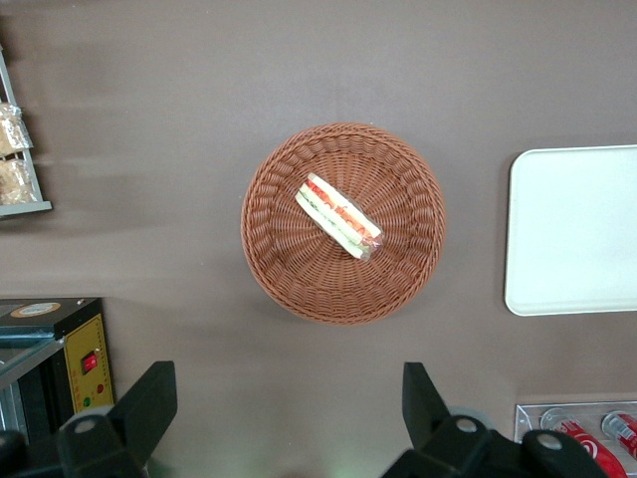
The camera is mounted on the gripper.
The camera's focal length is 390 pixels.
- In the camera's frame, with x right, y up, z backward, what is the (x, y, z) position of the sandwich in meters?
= (0.024, 0.036, -0.506)
